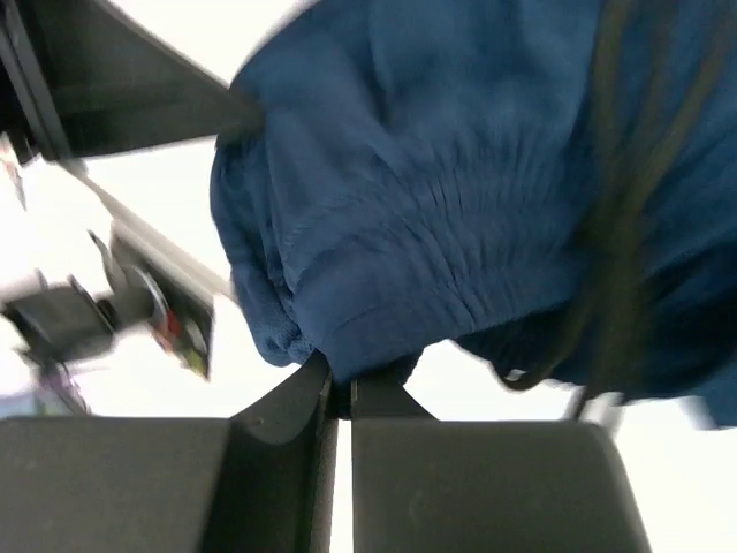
[request] Of the two, the surface at (255, 101) and the surface at (382, 221), which one is farther back?
[reply] the surface at (255, 101)
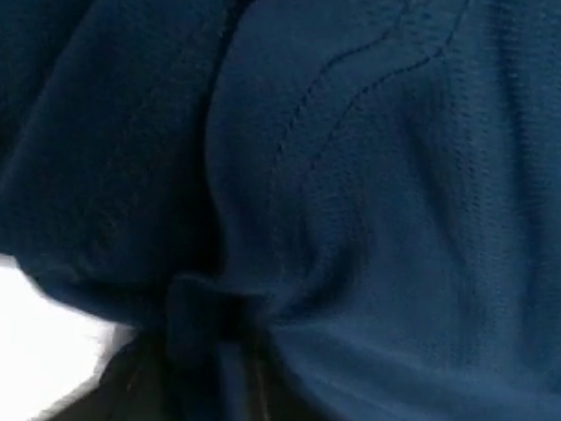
[request] Of the two, the surface at (184, 346) and the surface at (482, 83), which one is farther back?
[reply] the surface at (184, 346)
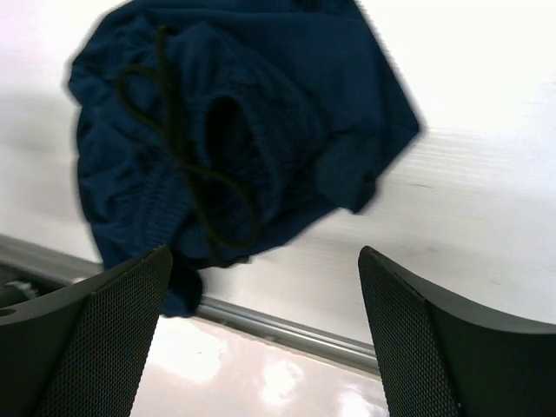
[request] Of the two, the surface at (384, 141) and the surface at (91, 248), which one is farther back?
[reply] the surface at (91, 248)
